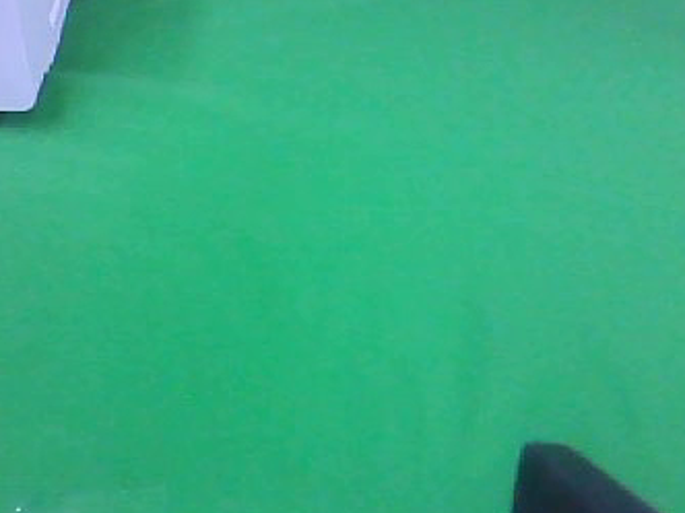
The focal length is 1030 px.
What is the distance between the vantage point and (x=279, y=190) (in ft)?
1.674

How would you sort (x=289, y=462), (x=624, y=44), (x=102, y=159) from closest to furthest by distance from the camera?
(x=289, y=462) → (x=102, y=159) → (x=624, y=44)

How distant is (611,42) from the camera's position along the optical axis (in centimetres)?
60.7

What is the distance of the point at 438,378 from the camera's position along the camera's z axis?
1.459 ft

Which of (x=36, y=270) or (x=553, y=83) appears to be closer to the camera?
(x=36, y=270)

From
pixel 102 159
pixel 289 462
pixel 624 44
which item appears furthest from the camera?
pixel 624 44

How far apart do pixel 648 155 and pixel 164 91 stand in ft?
0.833

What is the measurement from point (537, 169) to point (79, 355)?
0.248 metres

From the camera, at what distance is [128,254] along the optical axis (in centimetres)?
47.5

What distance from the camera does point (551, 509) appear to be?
111mm

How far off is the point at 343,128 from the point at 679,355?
19.7 centimetres

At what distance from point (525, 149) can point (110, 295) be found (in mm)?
226

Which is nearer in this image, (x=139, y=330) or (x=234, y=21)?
(x=139, y=330)

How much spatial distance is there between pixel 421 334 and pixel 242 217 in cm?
10.5

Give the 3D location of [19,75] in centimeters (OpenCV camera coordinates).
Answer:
(-15.9, -9.0, 49.5)

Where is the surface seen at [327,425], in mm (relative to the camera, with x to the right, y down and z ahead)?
(-7, 69, 425)

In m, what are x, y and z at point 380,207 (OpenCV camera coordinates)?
(0.018, -0.024, 0.508)

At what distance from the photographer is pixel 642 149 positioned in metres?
0.548

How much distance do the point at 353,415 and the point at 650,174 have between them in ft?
0.696

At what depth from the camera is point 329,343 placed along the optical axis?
0.452m

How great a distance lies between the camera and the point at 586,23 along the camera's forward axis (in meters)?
0.617

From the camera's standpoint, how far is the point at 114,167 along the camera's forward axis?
0.512 metres
